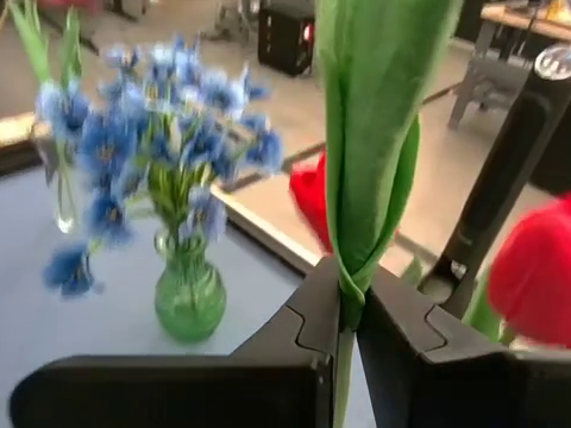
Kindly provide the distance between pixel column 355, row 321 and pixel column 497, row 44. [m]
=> 3.07m
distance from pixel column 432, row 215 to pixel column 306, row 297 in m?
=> 2.09m
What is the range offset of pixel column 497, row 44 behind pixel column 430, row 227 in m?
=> 0.58m
